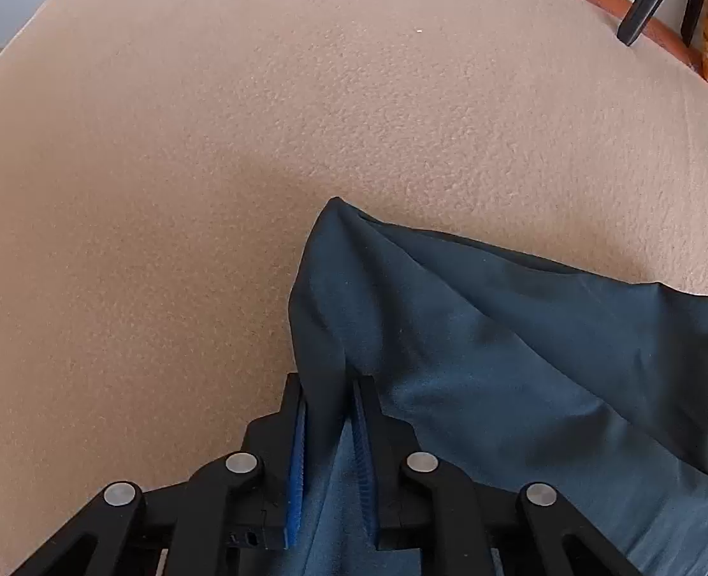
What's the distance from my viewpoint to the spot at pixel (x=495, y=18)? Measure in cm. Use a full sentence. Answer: In this image, the depth of the spot at pixel (x=495, y=18) is roughly 20.0 cm.
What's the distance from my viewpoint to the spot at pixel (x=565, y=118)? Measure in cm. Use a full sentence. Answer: In this image, the depth of the spot at pixel (x=565, y=118) is roughly 17.7 cm.
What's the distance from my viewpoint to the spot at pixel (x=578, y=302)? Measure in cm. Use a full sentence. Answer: In this image, the depth of the spot at pixel (x=578, y=302) is roughly 13.6 cm.
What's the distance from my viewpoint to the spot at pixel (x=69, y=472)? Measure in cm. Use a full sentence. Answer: In this image, the depth of the spot at pixel (x=69, y=472) is roughly 12.5 cm.
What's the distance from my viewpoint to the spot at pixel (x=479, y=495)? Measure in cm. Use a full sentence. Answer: In this image, the depth of the spot at pixel (x=479, y=495) is roughly 7.0 cm.
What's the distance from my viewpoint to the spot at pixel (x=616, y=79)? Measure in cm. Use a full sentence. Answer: In this image, the depth of the spot at pixel (x=616, y=79) is roughly 19.0 cm.
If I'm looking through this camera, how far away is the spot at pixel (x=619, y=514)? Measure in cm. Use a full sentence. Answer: In this image, the depth of the spot at pixel (x=619, y=514) is roughly 11.0 cm.
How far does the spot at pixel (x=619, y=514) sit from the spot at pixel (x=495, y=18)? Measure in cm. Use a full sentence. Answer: The distance separating the spot at pixel (x=495, y=18) and the spot at pixel (x=619, y=514) is roughly 27.6 cm.
